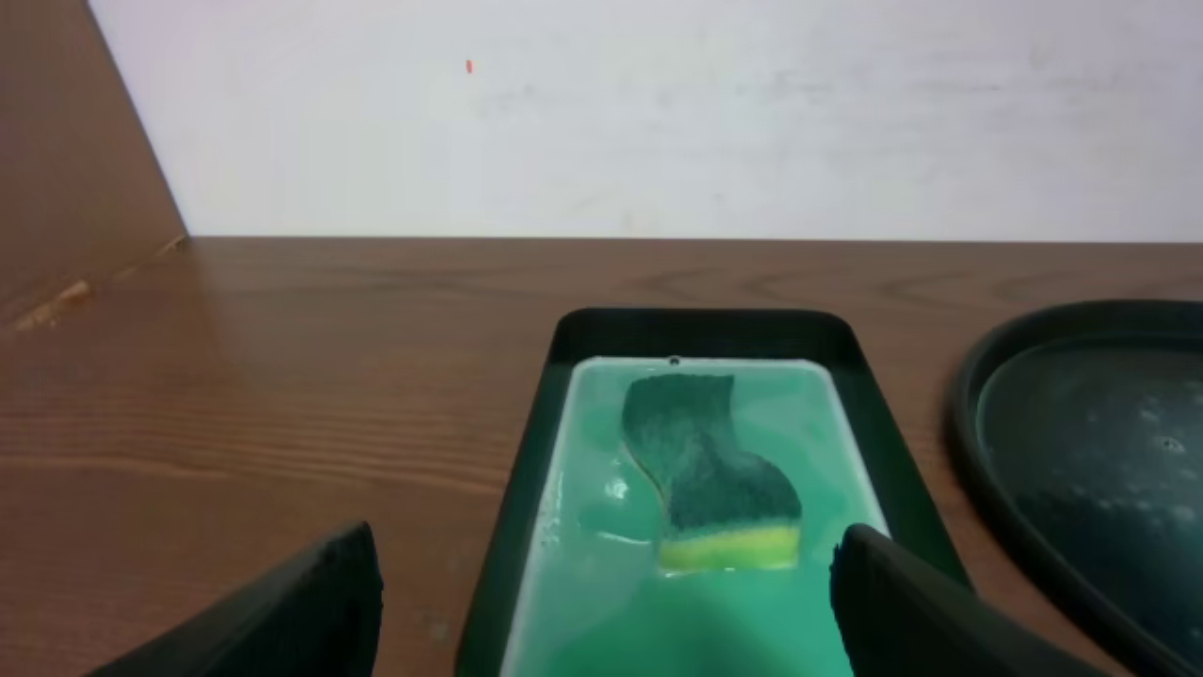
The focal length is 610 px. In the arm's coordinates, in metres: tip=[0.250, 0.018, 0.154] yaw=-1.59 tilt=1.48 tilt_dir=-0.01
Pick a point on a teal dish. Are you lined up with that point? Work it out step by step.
Teal dish: pixel (532, 469)
Going straight down, the gripper lands: below the picture
Offset right in the picture ≈ -0.044 m
Offset up in the picture ≈ 0.182 m
Picture right, in the arm's axes = (cos(yaw), sin(yaw)) = (cos(-1.59), sin(-1.59)) = (-0.019, -1.000)
Picture up, in the arm's axes = (-sin(yaw), cos(yaw)) = (1.000, -0.019)
Move = offset right × picture right + offset up × picture up = -0.044 × (-0.019, -1.000) + 0.182 × (1.000, -0.019) = (0.183, 0.041) m
Target = tip + move = (0.250, 0.018) + (0.183, 0.041) = (0.433, 0.059) m
Length of the move = √(0.183² + 0.041²) = 0.188 m
Lined up (within 0.02 m)? 0.188 ≥ 0.02, so no
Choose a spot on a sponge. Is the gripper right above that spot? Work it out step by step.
Sponge: pixel (705, 478)
Going straight down, the gripper lands: below the picture
Offset right in the picture ≈ 0.043 m
Offset up in the picture ≈ 0.148 m
Picture right, in the arm's axes = (cos(yaw), sin(yaw)) = (cos(-1.59), sin(-1.59)) = (-0.019, -1.000)
Picture up, in the arm's axes = (-sin(yaw), cos(yaw)) = (1.000, -0.019)
Move = offset right × picture right + offset up × picture up = 0.043 × (-0.019, -1.000) + 0.148 × (1.000, -0.019) = (0.147, -0.046) m
Target = tip + move = (0.250, 0.018) + (0.147, -0.046) = (0.397, -0.028) m
Length of the move = √(0.147² + (-0.046)²) = 0.154 m
Lined up (within 0.02 m)? 0.154 ≥ 0.02, so no
